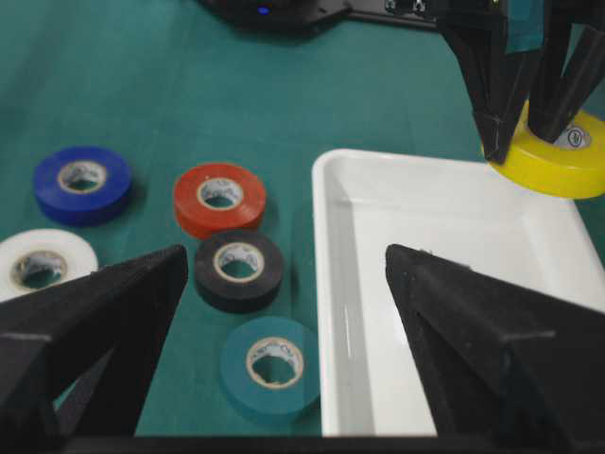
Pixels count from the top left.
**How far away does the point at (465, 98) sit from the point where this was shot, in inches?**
I'd estimate 24.9 in.

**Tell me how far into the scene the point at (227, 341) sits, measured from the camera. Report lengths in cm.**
39.0 cm or so.

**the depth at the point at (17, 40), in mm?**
The point at (17, 40) sits about 589 mm away.

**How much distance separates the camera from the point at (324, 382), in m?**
Estimated at 0.359 m.

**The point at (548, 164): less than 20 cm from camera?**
no

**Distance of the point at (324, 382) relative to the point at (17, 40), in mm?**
457 mm

